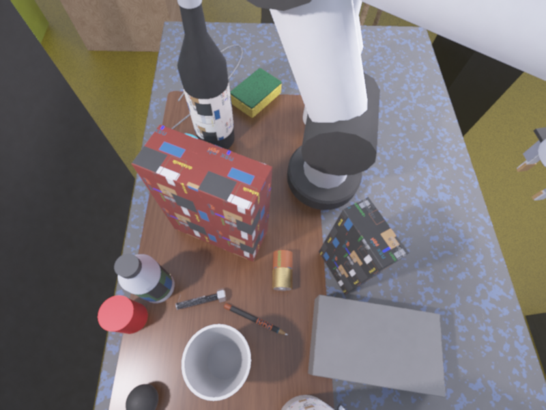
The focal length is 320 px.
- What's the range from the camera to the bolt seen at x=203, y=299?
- About 51.3 cm
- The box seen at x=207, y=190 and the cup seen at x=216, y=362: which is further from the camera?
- The cup
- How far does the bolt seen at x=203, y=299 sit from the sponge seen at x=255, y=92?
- About 43.0 cm
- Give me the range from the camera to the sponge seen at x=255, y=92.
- About 67.7 cm
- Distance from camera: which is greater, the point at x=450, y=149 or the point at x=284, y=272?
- The point at x=450, y=149
